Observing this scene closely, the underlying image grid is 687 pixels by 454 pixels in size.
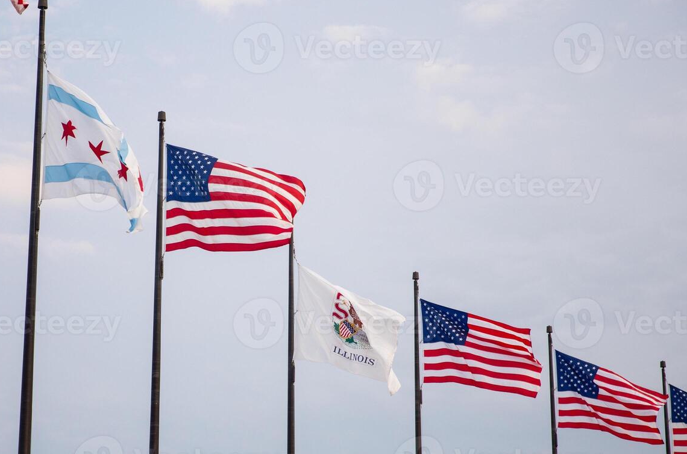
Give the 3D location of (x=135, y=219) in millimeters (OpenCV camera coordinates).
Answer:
(-4080, -147, 19762)

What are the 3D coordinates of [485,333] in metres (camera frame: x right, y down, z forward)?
(4.14, 3.12, 29.92)

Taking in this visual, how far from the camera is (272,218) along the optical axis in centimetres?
2316

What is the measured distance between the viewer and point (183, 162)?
22.5 m

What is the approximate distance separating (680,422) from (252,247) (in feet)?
71.8

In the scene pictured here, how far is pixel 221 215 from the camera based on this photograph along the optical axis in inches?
882

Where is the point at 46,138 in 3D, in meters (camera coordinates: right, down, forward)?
(-5.49, -1.63, 18.52)

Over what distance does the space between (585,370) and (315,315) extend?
12.1 meters

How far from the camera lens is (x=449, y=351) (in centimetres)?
3014

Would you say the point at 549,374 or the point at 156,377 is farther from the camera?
the point at 549,374

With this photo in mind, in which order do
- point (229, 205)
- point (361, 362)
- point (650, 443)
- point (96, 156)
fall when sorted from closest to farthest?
1. point (96, 156)
2. point (229, 205)
3. point (361, 362)
4. point (650, 443)

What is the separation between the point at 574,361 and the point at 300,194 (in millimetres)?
14666

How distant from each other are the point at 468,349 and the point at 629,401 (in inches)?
289

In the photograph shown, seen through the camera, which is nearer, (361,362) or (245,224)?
(245,224)

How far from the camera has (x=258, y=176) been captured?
2323 centimetres

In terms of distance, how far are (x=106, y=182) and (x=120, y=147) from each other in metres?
0.75

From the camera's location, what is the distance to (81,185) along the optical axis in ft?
61.7

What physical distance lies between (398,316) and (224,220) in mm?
6914

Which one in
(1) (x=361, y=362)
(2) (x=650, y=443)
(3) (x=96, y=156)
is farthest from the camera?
(2) (x=650, y=443)

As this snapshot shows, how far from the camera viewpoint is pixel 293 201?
24.1m

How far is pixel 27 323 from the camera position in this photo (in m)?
16.3

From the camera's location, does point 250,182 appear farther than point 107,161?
Yes

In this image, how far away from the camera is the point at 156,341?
67.3 feet
